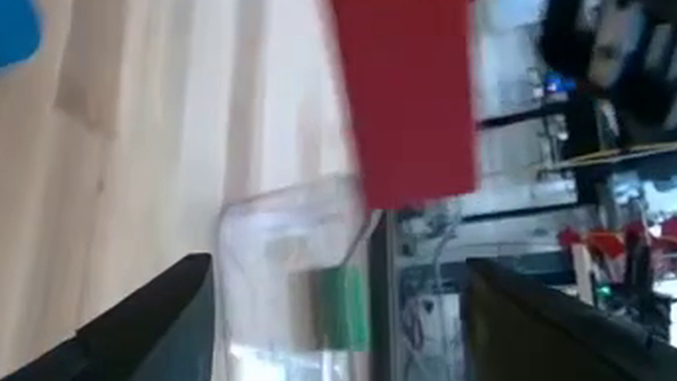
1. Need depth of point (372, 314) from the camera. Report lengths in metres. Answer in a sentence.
From the lens, point (372, 314) is about 0.569 m away.
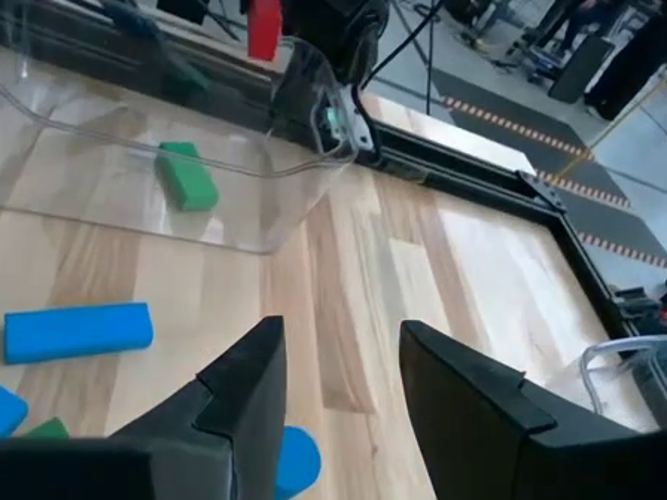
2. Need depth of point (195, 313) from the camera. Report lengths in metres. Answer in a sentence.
From the lens, point (195, 313) is about 0.315 m away.
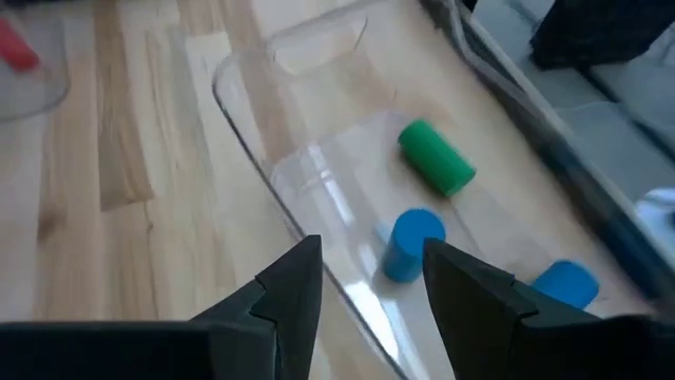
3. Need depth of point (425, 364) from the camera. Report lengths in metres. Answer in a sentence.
From the lens, point (425, 364) is about 0.220 m away.
